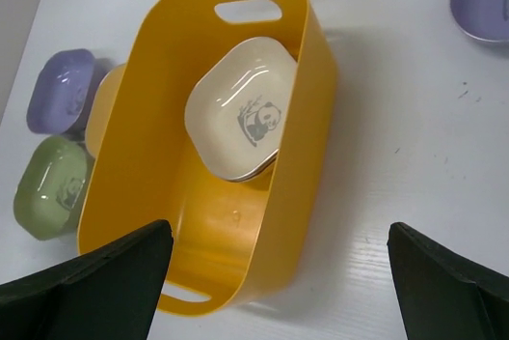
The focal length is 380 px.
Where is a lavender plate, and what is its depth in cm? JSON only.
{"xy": [70, 76], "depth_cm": 63.4}
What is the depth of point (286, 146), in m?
0.303
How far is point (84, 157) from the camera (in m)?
0.559
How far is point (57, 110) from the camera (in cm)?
63.3
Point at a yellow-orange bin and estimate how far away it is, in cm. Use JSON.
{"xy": [238, 232], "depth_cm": 42.6}
